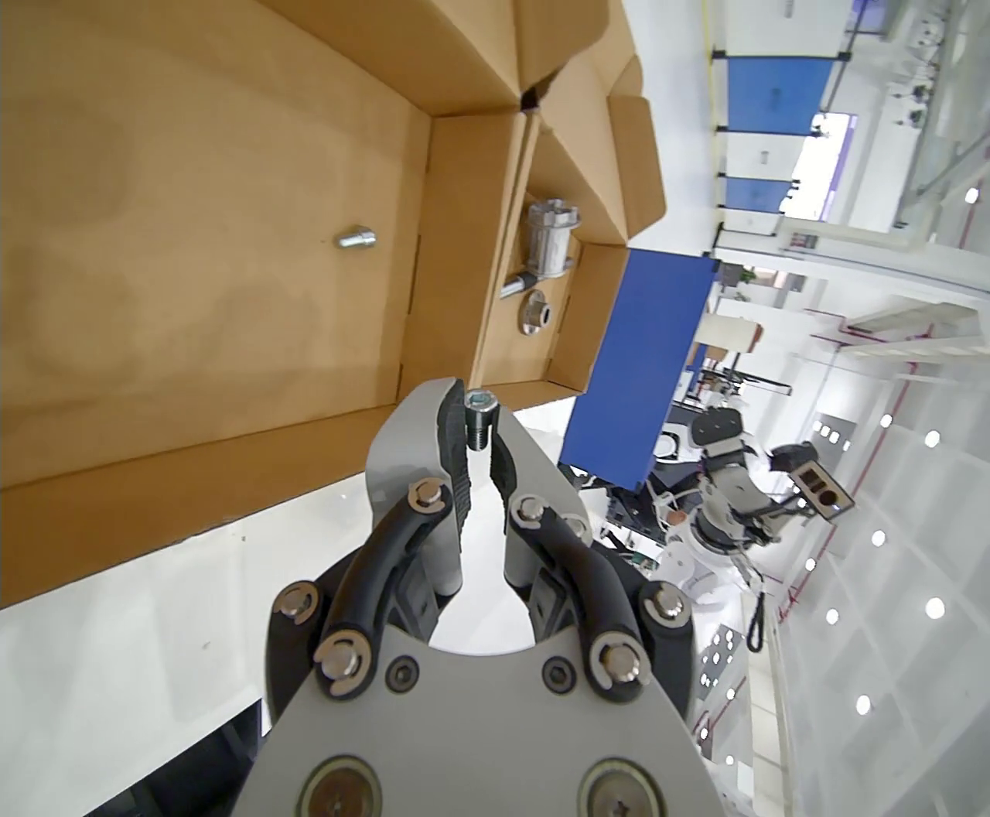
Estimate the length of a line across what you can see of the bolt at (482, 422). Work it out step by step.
True size ≈ 2.1 cm
Edge pixels: (480, 389), (485, 447)
Size in the image = √((485 − 480)² + (447 − 389)²) = 58 px
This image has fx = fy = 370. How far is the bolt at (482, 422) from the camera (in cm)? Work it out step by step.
Depth = focal length × true size ÷ size in the image = 370 × 2.1 ÷ 58 = 13.4 cm
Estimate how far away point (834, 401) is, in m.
5.95
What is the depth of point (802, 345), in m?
6.01
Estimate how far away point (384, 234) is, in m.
0.24
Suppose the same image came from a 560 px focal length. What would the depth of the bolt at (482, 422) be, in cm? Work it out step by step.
Depth = focal length × true size ÷ size in the image = 560 × 2.1 ÷ 58 = 20.3 cm
